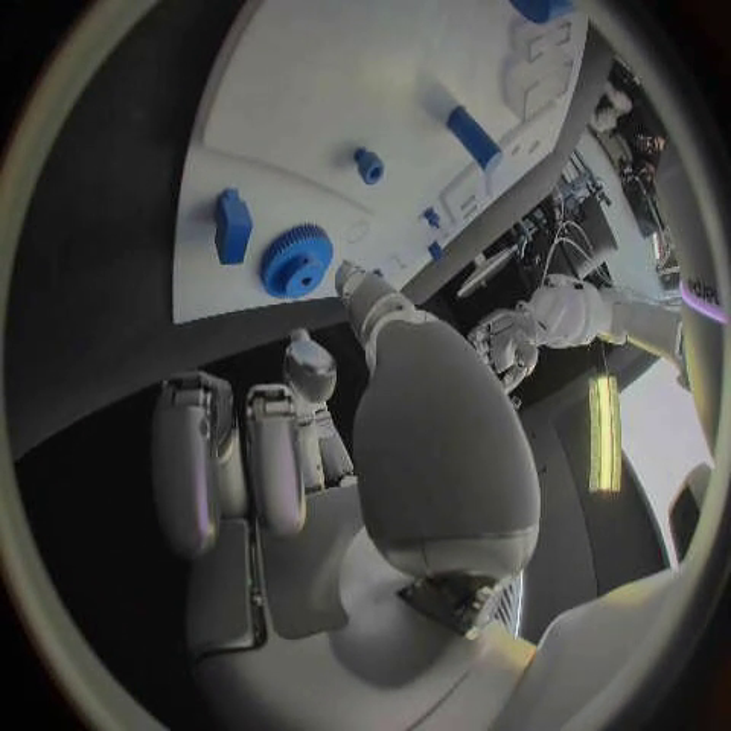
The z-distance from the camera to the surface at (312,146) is 3.1 in.
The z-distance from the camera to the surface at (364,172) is 3.5 in.
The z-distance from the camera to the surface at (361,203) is 5.5 in.
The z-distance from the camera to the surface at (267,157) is 2.8 in.
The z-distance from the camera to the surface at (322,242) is 5.5 in.
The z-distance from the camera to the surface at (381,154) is 4.0 in.
